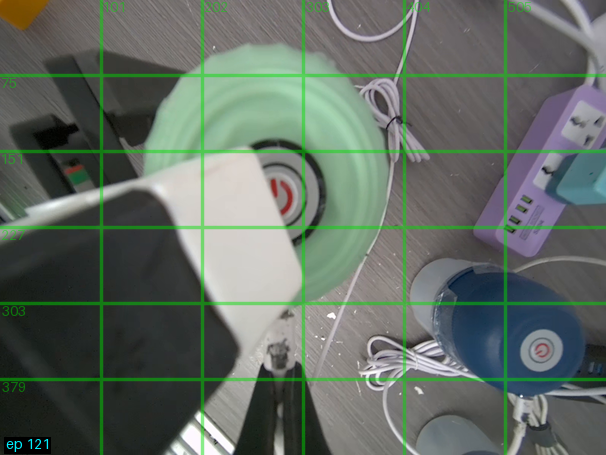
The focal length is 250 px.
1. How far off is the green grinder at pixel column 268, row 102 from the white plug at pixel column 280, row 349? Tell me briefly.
~6.8 cm
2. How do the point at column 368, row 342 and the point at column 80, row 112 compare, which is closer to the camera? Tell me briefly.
The point at column 80, row 112.
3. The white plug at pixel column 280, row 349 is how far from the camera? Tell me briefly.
Maybe 8.0 cm.
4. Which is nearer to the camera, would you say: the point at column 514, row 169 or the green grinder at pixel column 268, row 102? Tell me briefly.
Closer: the green grinder at pixel column 268, row 102
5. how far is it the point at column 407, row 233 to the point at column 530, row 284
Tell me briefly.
Straight line: 11.1 cm.
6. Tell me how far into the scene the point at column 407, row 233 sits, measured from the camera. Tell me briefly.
About 29.7 cm.
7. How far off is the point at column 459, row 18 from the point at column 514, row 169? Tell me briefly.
approx 15.8 cm
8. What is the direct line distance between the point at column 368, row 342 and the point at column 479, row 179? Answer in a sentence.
The distance is about 21.1 cm.
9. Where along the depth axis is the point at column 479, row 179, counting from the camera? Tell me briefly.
29.6 cm from the camera.
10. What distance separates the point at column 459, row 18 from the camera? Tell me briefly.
Around 28.0 cm.
